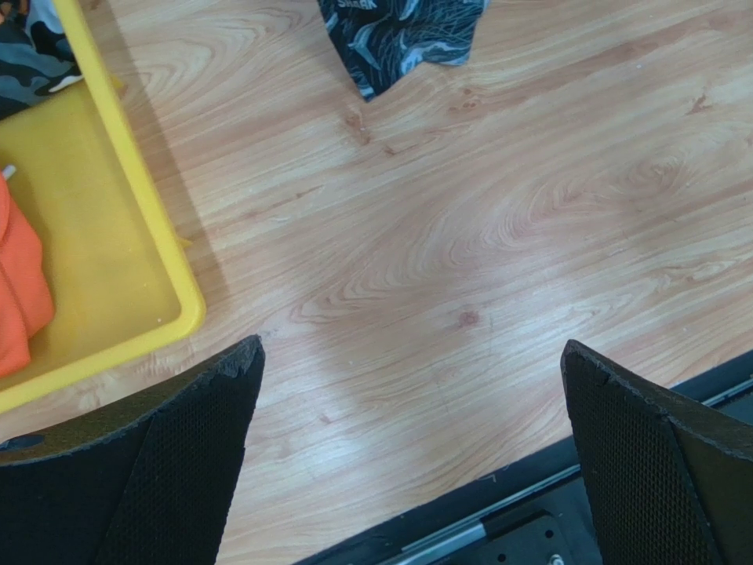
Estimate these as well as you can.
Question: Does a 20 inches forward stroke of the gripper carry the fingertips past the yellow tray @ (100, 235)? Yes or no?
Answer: Yes.

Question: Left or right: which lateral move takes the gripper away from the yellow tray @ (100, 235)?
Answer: Right.

